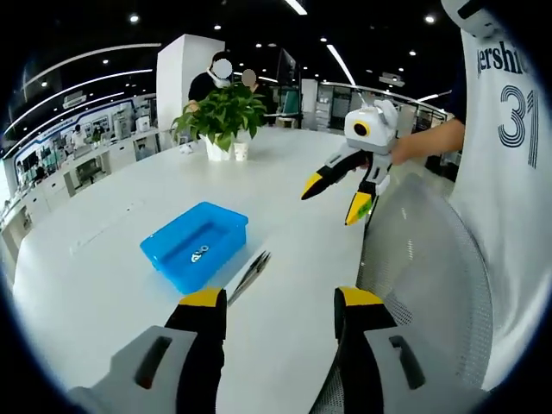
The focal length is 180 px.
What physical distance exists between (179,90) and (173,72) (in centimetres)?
41.5

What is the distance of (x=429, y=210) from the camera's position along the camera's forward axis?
0.743ft

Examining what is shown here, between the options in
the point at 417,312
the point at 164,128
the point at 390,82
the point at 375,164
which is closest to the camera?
the point at 417,312

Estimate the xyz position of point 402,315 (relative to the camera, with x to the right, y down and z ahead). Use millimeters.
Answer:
(171, 146, 177)

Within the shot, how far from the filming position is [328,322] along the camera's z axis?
206mm

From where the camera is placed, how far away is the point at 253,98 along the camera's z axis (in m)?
0.629

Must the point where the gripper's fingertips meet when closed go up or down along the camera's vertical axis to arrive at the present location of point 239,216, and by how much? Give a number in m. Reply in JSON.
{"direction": "up", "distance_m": 0.047}

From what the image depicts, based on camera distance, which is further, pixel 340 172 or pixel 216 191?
pixel 216 191

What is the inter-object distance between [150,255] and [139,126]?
361.1cm

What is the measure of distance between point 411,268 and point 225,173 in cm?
61.4

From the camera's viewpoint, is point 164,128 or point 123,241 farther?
point 164,128

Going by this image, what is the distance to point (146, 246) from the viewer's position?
245mm

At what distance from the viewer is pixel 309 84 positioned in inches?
189.98

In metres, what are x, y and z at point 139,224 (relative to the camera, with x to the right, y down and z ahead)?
(-0.348, 0.038, 0.358)

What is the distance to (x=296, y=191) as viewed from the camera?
0.529 m

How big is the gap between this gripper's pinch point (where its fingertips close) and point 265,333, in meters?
0.126

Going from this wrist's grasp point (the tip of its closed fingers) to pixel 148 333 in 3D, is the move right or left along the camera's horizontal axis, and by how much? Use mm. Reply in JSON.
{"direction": "left", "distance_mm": 58}

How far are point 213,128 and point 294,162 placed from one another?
14.34 inches

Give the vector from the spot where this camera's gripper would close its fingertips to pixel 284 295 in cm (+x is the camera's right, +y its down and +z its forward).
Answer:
(0.4, 6.6, 12.9)

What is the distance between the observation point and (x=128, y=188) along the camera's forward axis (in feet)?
1.741

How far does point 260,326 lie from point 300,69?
2185mm

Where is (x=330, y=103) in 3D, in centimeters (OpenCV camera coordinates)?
(162.4, -332.4, 484.7)

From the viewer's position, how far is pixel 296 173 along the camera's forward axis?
0.650 metres

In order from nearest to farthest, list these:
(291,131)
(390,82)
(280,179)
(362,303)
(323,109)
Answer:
(362,303)
(280,179)
(291,131)
(390,82)
(323,109)

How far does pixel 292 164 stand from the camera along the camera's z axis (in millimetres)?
745

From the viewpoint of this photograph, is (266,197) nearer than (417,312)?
No

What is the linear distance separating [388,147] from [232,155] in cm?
66.7
